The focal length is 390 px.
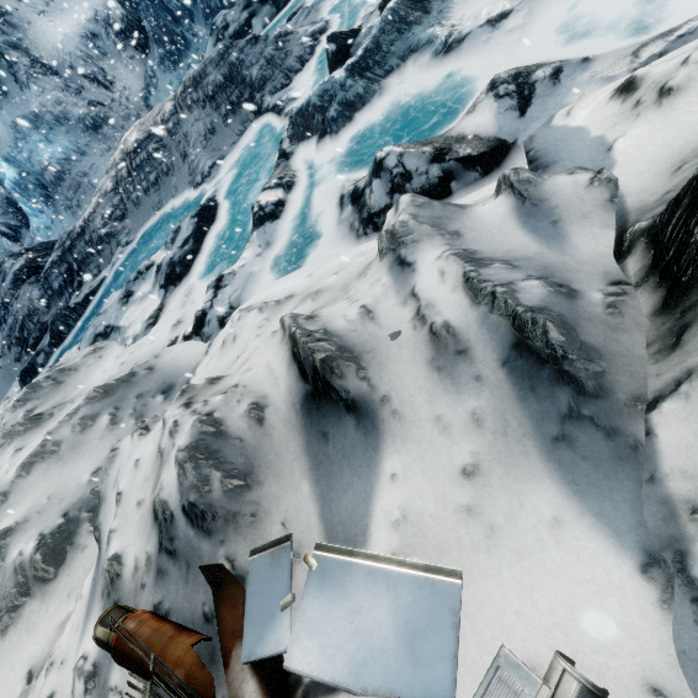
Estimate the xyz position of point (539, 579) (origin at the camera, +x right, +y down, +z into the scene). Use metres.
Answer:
(0.84, 1.01, 1.76)

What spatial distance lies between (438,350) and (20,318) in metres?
16.8

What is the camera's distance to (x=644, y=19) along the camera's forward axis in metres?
4.00

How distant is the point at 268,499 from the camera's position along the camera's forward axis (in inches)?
109

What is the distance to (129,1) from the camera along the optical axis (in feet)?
65.8

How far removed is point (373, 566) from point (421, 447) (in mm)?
690

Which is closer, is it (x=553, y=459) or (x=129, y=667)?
(x=553, y=459)

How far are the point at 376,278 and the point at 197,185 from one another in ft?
30.9

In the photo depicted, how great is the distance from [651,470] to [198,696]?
2495 millimetres

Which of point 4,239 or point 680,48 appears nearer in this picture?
point 680,48

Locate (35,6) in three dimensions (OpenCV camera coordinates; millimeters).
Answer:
(-20518, -22427, 25204)

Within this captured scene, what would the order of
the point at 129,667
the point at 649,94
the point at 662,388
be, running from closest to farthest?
the point at 662,388 → the point at 129,667 → the point at 649,94

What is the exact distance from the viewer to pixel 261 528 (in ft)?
8.81

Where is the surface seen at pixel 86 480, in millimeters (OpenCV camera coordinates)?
(-3307, 1653, 5136)

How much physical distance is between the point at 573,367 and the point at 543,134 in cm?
297

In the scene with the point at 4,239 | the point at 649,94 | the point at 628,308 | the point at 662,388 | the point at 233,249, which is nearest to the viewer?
the point at 662,388

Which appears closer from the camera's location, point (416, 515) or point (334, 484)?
point (416, 515)

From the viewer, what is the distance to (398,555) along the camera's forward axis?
7.07 feet

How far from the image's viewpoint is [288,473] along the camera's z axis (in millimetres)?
2829

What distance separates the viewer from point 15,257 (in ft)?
50.3

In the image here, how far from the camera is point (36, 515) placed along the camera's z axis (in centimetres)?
503

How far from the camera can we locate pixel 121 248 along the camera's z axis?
12.7 m

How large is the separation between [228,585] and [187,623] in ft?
2.00
